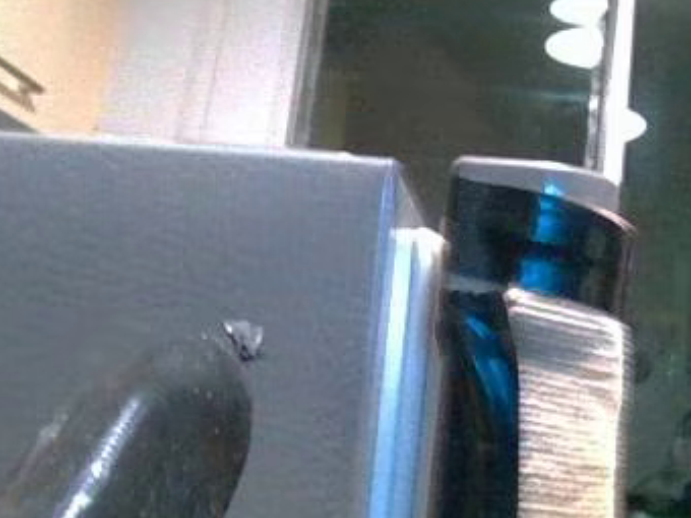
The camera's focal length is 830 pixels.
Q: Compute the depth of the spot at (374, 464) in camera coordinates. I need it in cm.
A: It's 18.2 centimeters away.
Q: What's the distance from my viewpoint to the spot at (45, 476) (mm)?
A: Somewhere near 68 millimeters.
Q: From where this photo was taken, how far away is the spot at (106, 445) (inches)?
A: Roughly 2.8 inches from the viewpoint.
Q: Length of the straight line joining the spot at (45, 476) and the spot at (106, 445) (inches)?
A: ~0.2 inches
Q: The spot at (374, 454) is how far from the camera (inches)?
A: It's 7.2 inches away.
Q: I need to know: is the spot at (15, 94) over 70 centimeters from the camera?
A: yep
